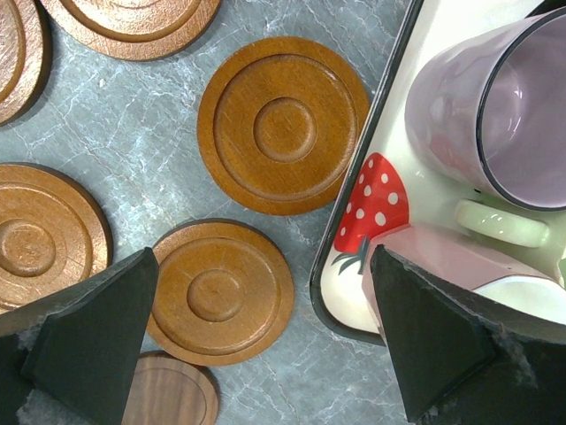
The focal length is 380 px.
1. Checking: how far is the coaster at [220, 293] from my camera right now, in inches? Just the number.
10.6
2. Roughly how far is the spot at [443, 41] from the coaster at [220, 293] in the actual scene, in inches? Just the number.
8.7
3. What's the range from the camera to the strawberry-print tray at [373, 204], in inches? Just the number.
10.5
